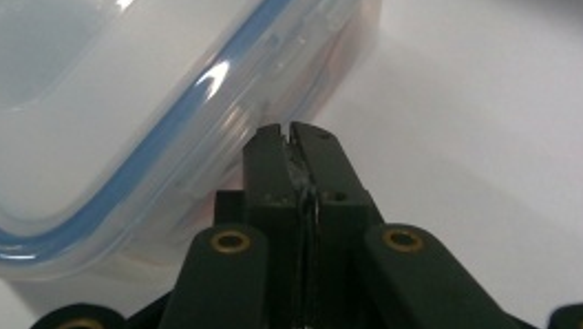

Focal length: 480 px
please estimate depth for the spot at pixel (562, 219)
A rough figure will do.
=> About 13 cm
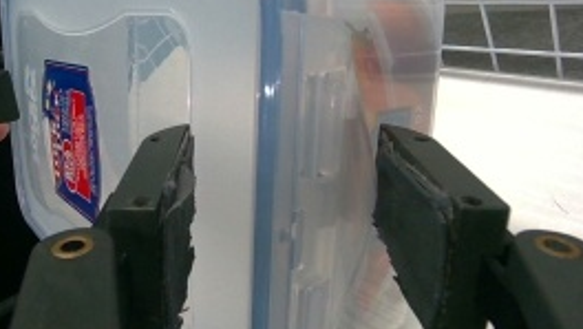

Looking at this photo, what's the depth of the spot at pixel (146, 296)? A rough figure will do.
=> About 7 cm
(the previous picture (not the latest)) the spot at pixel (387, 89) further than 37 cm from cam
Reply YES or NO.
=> NO
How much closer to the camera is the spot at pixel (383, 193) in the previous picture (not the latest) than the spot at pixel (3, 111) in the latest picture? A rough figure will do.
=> 7 cm
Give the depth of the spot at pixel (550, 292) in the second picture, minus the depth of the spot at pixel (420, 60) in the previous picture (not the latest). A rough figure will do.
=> -9 cm
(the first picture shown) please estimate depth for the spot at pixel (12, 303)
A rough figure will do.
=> About 14 cm
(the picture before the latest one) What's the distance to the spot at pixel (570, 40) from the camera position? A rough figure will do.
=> About 15 cm
